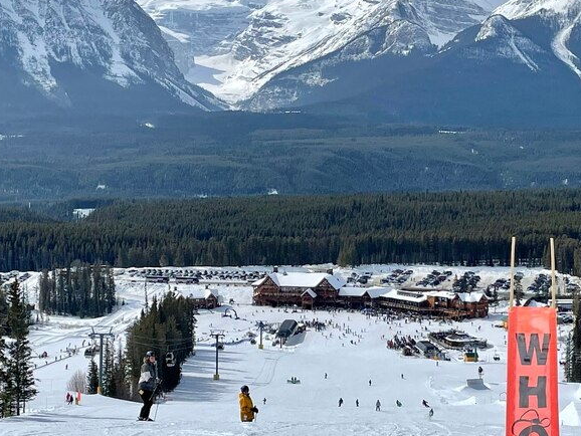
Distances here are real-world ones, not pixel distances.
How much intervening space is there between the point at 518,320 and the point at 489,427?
12.3 m

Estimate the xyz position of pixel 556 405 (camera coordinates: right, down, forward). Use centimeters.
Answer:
(345, 244, 1598)

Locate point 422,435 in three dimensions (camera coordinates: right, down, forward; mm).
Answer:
(2592, 4270, 24105)

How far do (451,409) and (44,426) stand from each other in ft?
61.0

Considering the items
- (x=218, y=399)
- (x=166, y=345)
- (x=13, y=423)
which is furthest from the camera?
(x=166, y=345)

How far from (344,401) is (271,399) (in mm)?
3370

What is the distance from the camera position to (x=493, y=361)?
8007cm

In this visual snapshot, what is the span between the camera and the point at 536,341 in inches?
615

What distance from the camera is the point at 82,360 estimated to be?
75.9m

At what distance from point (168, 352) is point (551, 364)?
45.6m

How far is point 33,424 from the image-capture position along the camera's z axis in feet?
79.2

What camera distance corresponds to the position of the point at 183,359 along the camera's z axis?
71.0 metres

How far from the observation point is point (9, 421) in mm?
24879

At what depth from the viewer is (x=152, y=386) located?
25460 mm

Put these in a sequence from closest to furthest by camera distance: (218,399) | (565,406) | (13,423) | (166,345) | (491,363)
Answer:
(13,423) < (565,406) < (218,399) < (166,345) < (491,363)

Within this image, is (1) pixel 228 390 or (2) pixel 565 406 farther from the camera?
(1) pixel 228 390

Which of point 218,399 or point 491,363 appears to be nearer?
point 218,399

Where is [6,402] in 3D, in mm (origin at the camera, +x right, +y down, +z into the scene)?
(-10528, 6838, 45410)

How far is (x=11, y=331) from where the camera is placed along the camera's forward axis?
47419 millimetres

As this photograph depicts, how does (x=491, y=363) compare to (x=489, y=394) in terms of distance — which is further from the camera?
(x=491, y=363)

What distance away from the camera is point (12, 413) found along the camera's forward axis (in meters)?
46.0

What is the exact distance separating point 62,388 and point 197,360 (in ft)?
41.8

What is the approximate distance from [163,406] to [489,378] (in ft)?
132
